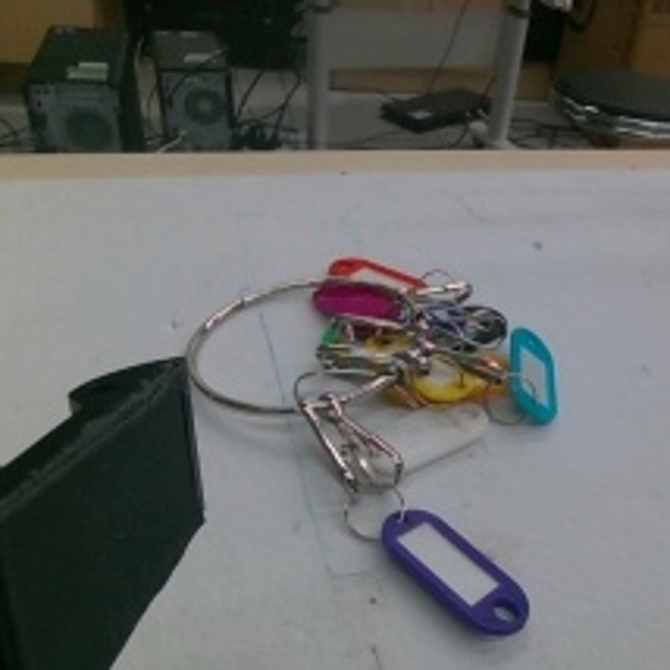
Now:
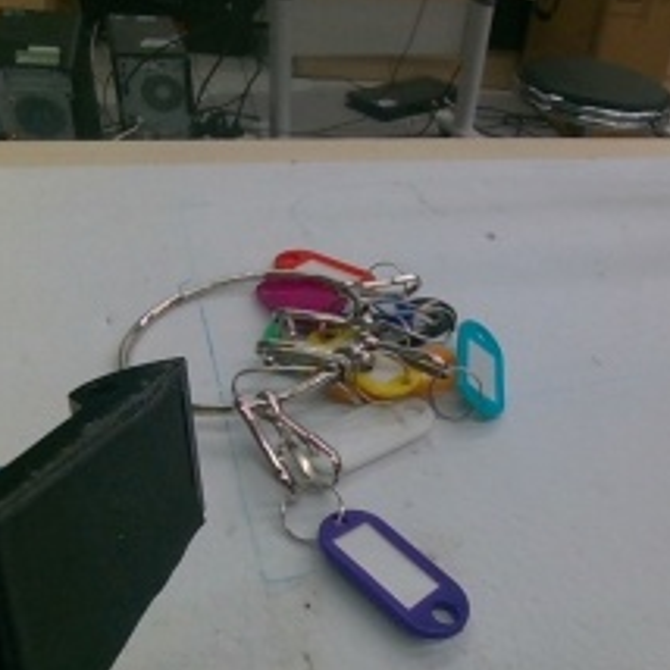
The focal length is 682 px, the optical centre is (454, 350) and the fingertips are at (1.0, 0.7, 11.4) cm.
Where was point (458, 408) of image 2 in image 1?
[512, 413]
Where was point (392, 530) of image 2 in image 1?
[452, 530]
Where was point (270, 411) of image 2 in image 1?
[333, 413]
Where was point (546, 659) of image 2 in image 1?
[605, 658]
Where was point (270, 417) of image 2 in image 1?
[333, 419]
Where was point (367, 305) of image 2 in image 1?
[422, 311]
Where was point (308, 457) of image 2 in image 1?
[367, 458]
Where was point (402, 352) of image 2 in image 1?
[458, 358]
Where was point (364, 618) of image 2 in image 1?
[428, 614]
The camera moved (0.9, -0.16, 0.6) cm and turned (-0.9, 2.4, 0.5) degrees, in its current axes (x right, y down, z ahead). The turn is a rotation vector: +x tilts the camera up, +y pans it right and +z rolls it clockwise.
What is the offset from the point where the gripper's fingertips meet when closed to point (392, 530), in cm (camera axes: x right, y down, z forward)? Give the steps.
In image 1: (452, 530)
Lens distortion: small
With the camera's turn undone = (452, 530) rotated by (0.9, -2.4, -0.5) degrees = (425, 519)
Shift in x = 425 - 392 = 33 px
Pixels from centre = 425 - 454 = -29 px
Depth = (focal length * move right - pixels from centre * move ahead) / shift = (682 * 0.9 - (-29) * 0.6) / 33 = (613.8 - (-17.4)) / 33 = 631.2 / 33 = 19.1 cm
Right of the camera = (x - centre x) * depth / focal length = (392 - 454) * 19.1 / 682 = -1.7 cm
Down from the camera = (y - centre y) * depth / focal length = (530 - 350) * 19.1 / 682 = 5.0 cm
Offset = (right, down, depth) - fingertips = (-1.7, 5.0, 19.1) - (1.0, 0.7, 11.4) = (-2.7, 4.3, 7.7) cm
Between the fingers? no
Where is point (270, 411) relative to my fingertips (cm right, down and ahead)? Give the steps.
In image 1: (333, 413)
Lens distortion: small
With the camera's turn undone = (333, 413) rotated by (0.9, -2.4, -0.5) degrees = (304, 404)
Shift in x = 304 - 270 = 34 px
Pixels from centre = 304 - 454 = -150 px
Depth = (focal length * move right - pixels from centre * move ahead) / shift = (682 * 0.9 - (-150) * 0.6) / 34 = (613.8 - (-90)) / 34 = 703.8 / 34 = 20.7 cm
Right of the camera = (x - centre x) * depth / focal length = (270 - 454) * 20.7 / 682 = -5.6 cm
Down from the camera = (y - centre y) * depth / focal length = (411 - 350) * 20.7 / 682 = 1.9 cm
Offset = (right, down, depth) - fingertips = (-5.6, 1.9, 20.7) - (1.0, 0.7, 11.4) = (-6.6, 1.2, 9.3) cm
Between the fingers? no
